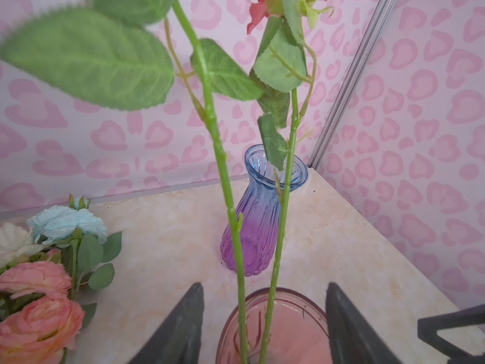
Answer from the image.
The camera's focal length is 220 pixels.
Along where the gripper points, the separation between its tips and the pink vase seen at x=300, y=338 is 4 centimetres.
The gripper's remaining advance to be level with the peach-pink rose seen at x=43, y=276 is 12 centimetres.
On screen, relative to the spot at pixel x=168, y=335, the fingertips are higher.
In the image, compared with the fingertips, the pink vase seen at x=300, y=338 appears lower.
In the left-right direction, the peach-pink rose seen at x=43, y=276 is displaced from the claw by 27 centimetres left.
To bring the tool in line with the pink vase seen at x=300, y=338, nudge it right.
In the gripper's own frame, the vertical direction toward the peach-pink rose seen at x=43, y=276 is down.
